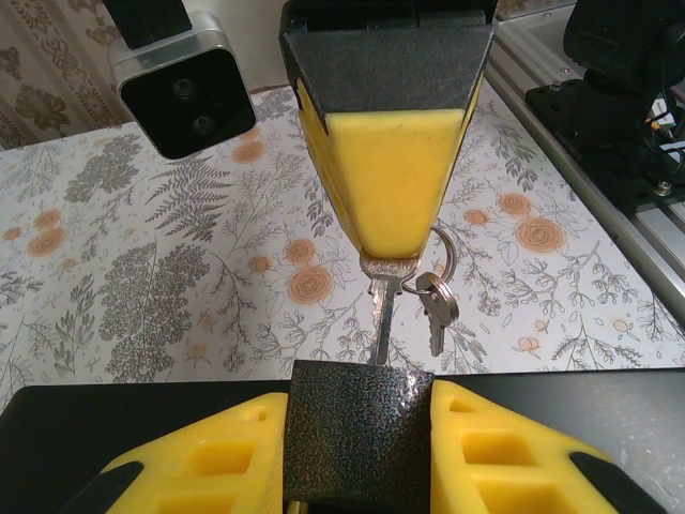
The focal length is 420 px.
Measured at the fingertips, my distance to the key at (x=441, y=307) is 0.039 meters.
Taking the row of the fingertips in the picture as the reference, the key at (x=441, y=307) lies above it.
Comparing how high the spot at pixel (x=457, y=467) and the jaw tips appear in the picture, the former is lower.
